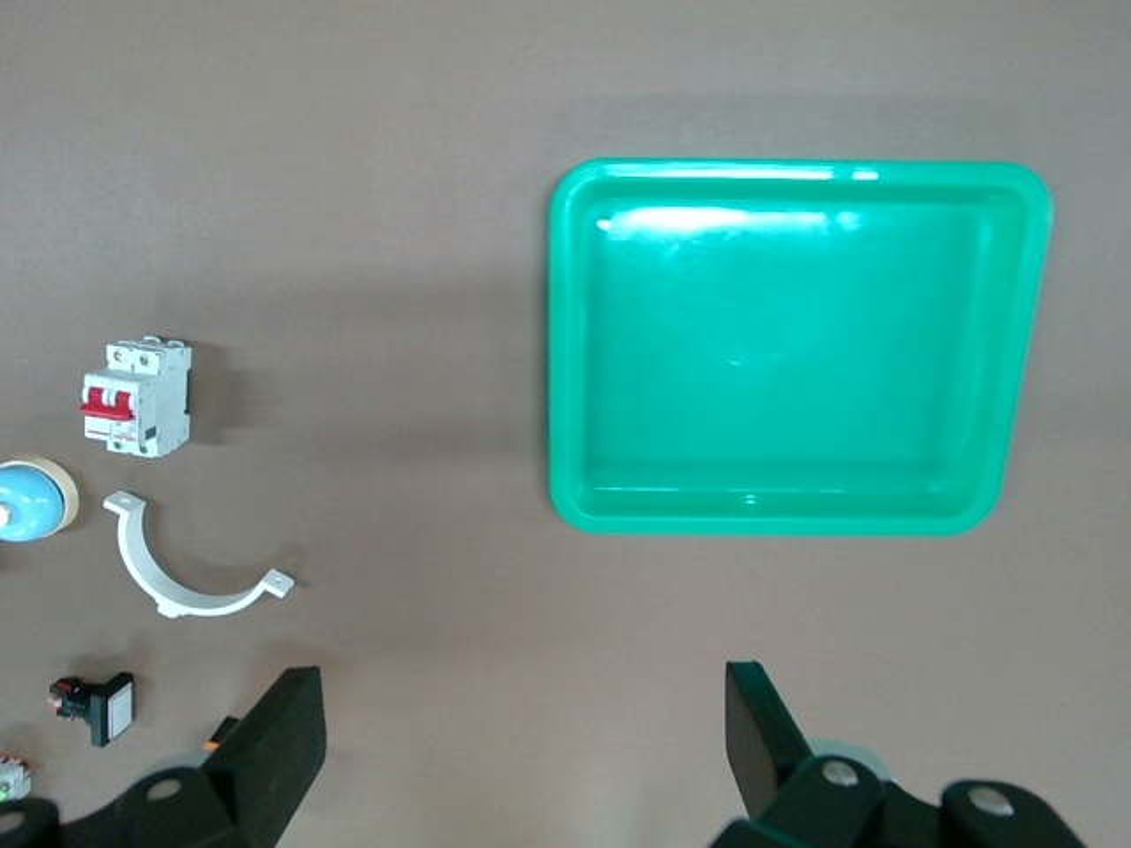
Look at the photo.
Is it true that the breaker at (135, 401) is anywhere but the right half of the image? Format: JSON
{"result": "yes"}
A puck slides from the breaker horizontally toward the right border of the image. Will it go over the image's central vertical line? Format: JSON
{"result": "yes"}
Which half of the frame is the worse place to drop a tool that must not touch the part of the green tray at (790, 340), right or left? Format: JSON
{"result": "right"}
